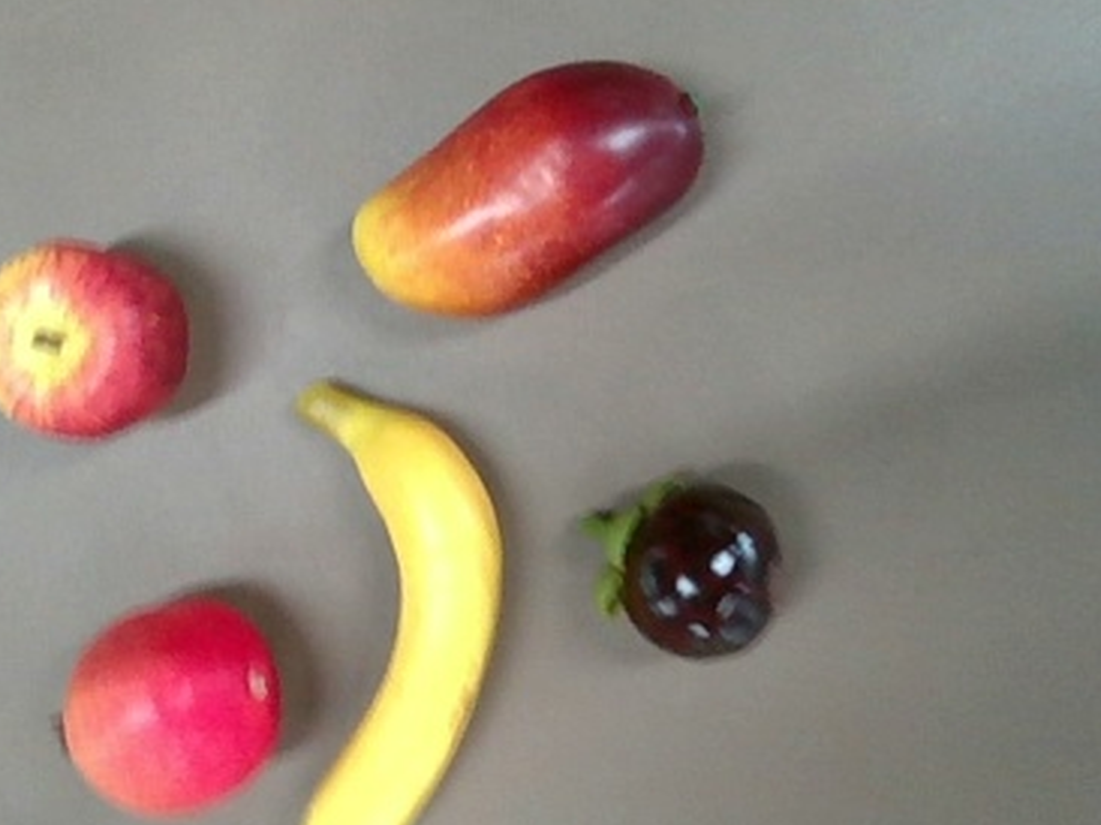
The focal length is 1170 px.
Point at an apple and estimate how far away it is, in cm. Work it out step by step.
Position in the image: (79, 338)
Opposite edges: (79, 245), (79, 438)
Size in the image = 438 - 245 = 193 px
Physical size ≈ 6.5 cm
Depth = focal length × physical size / size in the image = 1170 × 6.5 / 193 = 39.4 cm
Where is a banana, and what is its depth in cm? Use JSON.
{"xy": [413, 630], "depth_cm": 41.9}
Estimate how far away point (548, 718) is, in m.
0.454
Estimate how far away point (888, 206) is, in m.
0.409
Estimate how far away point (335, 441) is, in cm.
44.8
